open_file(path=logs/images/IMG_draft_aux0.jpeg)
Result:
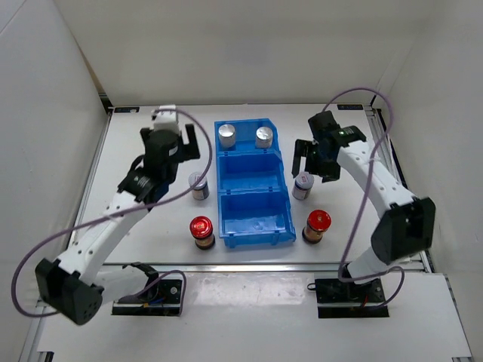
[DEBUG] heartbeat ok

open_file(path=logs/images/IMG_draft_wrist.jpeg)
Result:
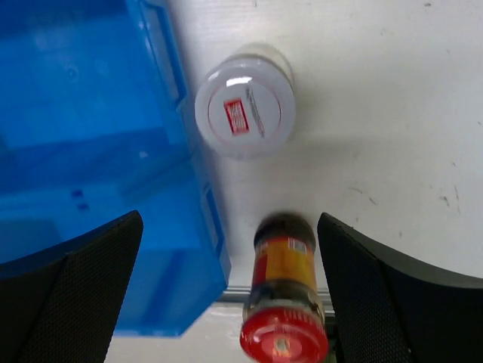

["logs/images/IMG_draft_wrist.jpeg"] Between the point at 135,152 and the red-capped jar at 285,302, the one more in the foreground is the red-capped jar at 285,302.
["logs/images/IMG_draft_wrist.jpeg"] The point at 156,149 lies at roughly 10 inches from the camera.
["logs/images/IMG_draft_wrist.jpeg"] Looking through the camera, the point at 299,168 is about 12 inches away.
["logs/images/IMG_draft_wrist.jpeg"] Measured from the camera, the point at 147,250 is 15 inches away.
